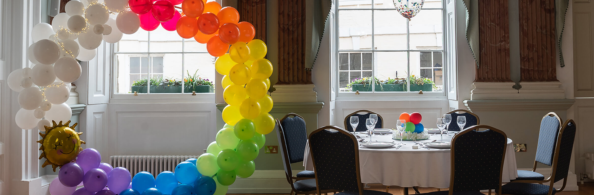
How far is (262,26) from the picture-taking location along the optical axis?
163 inches

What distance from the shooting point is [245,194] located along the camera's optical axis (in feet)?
13.5

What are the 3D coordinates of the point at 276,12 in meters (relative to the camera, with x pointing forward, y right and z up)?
(4.18, -0.21, 0.87)

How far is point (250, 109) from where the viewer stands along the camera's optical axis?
310 centimetres

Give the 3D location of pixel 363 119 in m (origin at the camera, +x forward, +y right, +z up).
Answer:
(3.90, 0.64, -0.21)

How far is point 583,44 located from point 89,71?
17.1 feet

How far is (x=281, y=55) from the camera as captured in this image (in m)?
4.14

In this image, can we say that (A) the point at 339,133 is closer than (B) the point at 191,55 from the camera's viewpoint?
Yes

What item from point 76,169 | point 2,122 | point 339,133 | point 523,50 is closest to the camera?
point 339,133

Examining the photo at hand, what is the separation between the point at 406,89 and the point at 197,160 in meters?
2.51

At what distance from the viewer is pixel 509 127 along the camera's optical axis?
4.16 meters

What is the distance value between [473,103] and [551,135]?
1263 millimetres

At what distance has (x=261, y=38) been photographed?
4.14m

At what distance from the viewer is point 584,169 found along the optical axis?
4.37 metres

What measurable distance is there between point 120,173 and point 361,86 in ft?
8.81

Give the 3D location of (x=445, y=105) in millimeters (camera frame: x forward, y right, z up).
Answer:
(4539, 1650, -89)

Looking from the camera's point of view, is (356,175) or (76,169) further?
(76,169)

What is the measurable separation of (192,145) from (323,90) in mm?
1597

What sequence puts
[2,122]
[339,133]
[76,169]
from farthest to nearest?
[2,122]
[76,169]
[339,133]

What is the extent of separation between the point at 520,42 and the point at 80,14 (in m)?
4.05

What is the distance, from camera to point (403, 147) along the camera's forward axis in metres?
2.57

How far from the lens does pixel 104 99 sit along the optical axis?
445 cm

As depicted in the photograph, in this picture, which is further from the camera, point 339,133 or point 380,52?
point 380,52
